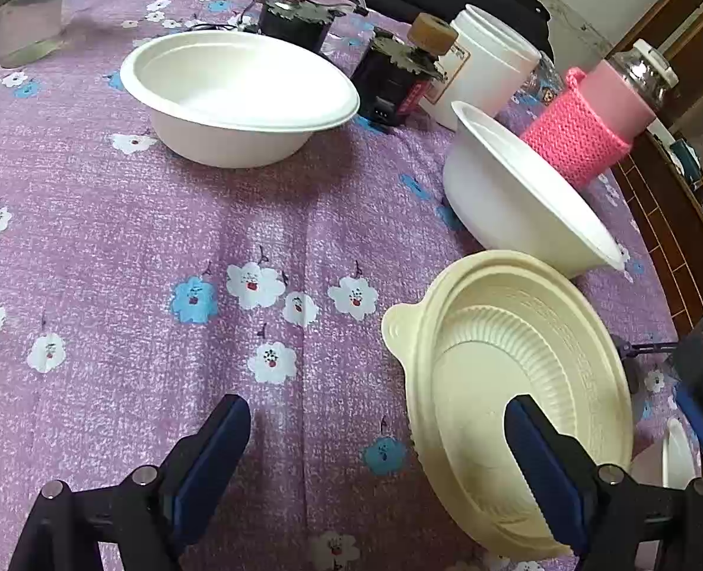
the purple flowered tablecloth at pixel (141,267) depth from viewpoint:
14.1 cm
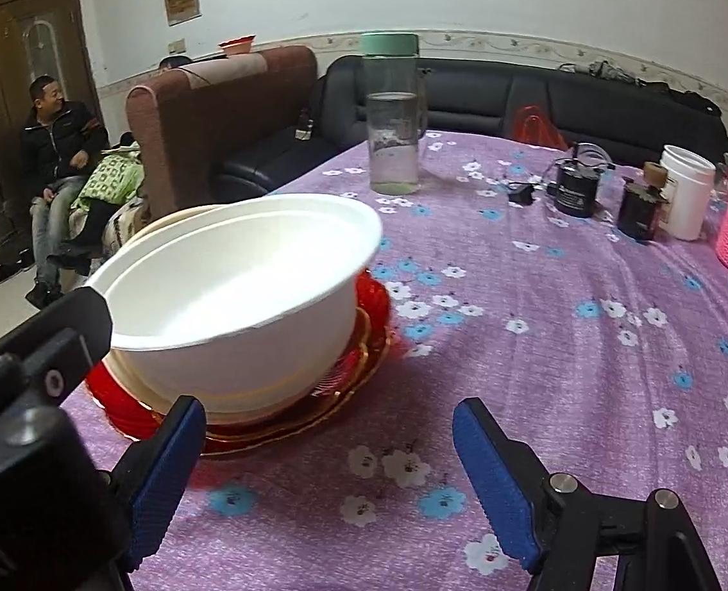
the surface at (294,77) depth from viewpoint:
159.4 cm
